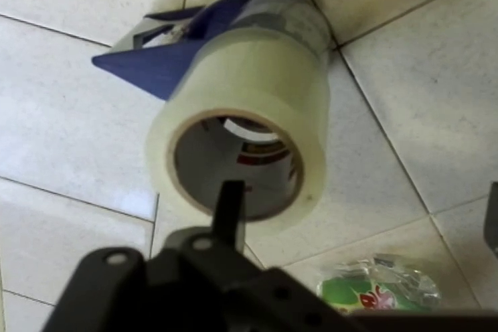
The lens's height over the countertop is 9.0 inches.
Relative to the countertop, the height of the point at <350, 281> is 0.6 inches.
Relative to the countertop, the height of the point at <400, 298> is 1.0 inches.
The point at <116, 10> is 0.0 inches above the countertop.
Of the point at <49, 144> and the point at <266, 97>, the point at <266, 97> is higher.
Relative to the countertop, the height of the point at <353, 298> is 0.7 inches.
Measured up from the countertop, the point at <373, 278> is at 0.7 inches.
